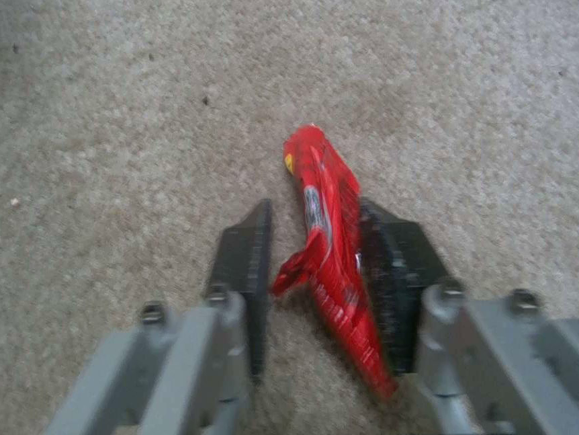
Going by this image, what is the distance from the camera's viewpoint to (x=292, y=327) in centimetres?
11.7

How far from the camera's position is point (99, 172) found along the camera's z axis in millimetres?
133

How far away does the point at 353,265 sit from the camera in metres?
0.11

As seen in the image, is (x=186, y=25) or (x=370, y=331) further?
(x=186, y=25)

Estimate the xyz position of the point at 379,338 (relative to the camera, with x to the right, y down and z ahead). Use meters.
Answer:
(0.028, 0.029, 0.103)

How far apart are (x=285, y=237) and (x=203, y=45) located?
0.272 ft

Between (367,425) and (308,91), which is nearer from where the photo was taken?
(367,425)

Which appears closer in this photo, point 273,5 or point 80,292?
point 80,292

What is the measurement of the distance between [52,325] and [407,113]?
0.506 ft

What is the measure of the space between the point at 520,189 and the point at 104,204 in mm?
171

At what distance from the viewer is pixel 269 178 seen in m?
0.14

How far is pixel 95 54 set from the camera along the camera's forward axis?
15.2 cm

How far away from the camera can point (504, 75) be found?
157 millimetres

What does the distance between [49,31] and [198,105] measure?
0.263ft

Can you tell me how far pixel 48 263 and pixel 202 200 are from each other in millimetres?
59

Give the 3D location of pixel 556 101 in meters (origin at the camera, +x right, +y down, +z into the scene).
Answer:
(0.125, -0.041, 0.153)

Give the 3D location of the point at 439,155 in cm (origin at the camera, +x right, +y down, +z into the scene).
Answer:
(6.5, -2.0, 14.1)

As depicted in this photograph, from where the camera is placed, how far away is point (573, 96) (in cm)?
15.5

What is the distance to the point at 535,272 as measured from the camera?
0.13 metres

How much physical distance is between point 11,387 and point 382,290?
0.12 m

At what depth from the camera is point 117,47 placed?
0.504ft
